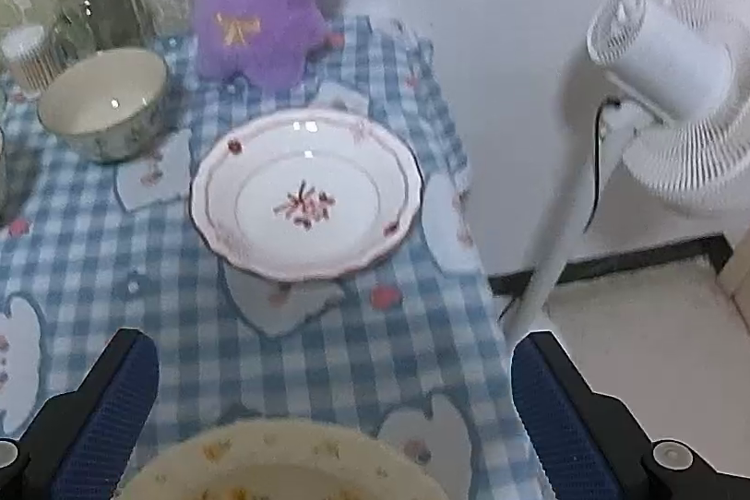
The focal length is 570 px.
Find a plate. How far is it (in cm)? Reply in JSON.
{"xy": [309, 192], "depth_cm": 46.1}
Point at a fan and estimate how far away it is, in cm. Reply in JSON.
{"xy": [708, 125], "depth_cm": 52.4}
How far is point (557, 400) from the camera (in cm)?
9.1
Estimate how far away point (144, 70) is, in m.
0.504
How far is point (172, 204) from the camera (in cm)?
46.6
